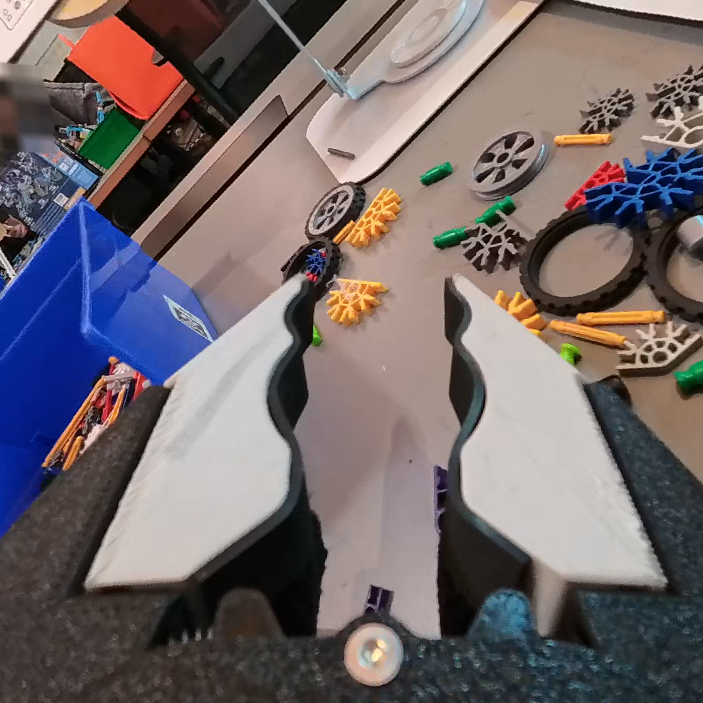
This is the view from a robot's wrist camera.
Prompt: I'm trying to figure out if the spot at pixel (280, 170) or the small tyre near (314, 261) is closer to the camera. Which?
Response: The small tyre near (314, 261)

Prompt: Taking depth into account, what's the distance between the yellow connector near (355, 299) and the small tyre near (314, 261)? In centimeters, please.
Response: 5.4 cm

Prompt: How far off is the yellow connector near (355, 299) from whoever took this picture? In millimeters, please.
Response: 249 mm

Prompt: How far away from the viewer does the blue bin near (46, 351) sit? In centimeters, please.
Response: 41.0 cm

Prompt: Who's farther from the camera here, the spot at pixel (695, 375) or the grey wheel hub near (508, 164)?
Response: The grey wheel hub near (508, 164)

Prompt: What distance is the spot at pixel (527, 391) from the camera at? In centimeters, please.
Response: 9.0 cm

